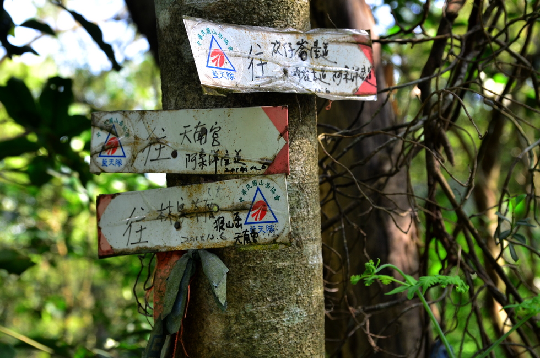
In camera coordinates, the top sign with clear plastic cover at (283, 59) has a depth of 0.79 m.
The 3D distance between the top sign with clear plastic cover at (283, 59) and the spot at pixel (238, 195) comes to 0.22 m.
The spot at pixel (227, 143) lies at a distance from the spot at pixel (279, 132) of about 0.08 m.
From the viewpoint of this photo, the spot at pixel (310, 201) is 0.79 m away.
